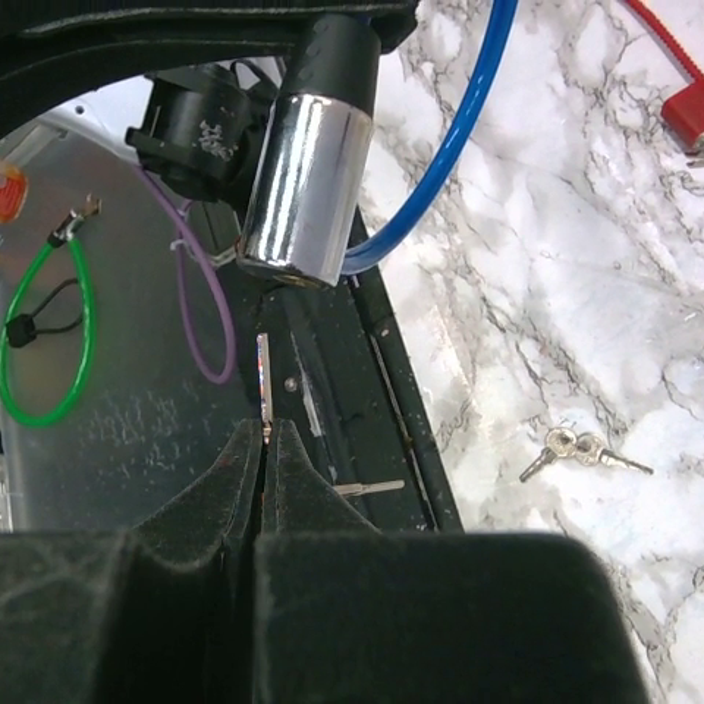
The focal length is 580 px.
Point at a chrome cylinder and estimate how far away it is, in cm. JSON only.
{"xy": [305, 194], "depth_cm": 12.4}
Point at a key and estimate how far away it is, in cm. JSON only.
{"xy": [559, 440], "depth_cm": 36.6}
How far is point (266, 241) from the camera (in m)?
0.126
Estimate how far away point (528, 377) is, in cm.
38.2
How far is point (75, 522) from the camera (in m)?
0.622
